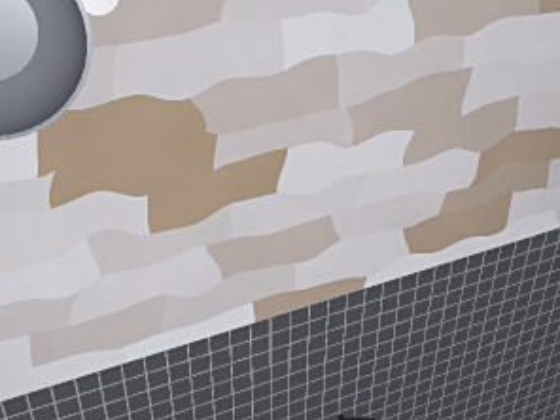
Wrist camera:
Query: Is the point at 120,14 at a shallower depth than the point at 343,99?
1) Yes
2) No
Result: 1)
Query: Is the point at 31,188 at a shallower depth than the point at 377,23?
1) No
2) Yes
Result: 2)
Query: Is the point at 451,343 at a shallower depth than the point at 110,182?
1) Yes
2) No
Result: 2)
